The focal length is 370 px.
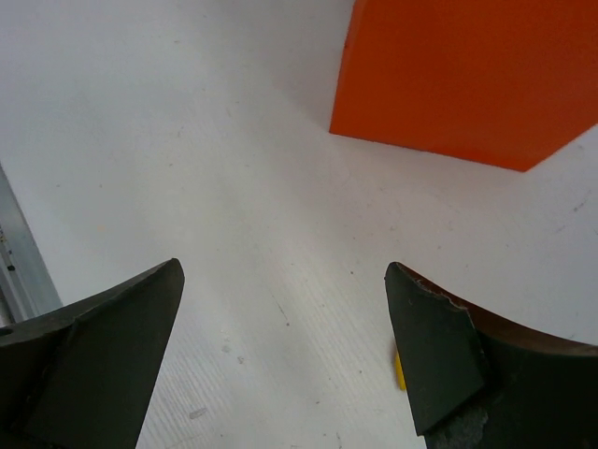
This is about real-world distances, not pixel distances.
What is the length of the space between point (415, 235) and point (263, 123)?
7.33 inches

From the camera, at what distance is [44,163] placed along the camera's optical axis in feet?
1.113

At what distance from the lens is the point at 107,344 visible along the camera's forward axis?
91mm

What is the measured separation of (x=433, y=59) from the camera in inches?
10.16

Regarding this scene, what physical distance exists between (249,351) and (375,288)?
122mm

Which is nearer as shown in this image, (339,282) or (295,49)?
(339,282)

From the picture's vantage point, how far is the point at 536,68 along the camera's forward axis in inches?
9.78

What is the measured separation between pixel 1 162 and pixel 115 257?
146mm

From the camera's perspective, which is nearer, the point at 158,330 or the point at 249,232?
the point at 158,330

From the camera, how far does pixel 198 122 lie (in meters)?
0.364

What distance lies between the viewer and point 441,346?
9.3cm

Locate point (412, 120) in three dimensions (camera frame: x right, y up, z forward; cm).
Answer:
(10.1, 9.8, 32.6)

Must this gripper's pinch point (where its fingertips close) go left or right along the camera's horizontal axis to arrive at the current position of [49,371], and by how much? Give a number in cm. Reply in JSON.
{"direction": "left", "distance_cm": 4.2}

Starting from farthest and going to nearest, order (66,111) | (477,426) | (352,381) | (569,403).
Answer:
(66,111) → (352,381) → (477,426) → (569,403)

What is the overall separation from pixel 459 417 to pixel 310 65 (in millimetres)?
380

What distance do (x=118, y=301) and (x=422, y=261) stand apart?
0.292 m

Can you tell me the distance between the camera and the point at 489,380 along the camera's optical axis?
0.070 m

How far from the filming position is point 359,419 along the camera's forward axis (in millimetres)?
298

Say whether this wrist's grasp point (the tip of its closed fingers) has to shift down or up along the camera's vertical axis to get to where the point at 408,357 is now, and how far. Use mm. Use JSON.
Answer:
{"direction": "down", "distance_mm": 26}

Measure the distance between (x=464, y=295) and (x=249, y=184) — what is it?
22.5 cm

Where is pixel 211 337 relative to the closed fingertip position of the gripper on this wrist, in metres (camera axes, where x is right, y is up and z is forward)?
(-0.067, -0.073, 0.158)

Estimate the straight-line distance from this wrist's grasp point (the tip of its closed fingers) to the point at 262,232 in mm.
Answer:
189

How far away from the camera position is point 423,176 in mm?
365

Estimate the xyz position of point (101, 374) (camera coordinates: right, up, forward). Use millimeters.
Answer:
(-48, -35, 88)

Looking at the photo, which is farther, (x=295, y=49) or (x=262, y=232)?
(x=295, y=49)

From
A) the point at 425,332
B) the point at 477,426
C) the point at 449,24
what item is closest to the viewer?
the point at 477,426

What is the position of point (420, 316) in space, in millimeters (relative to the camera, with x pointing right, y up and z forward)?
(36, -26, 109)
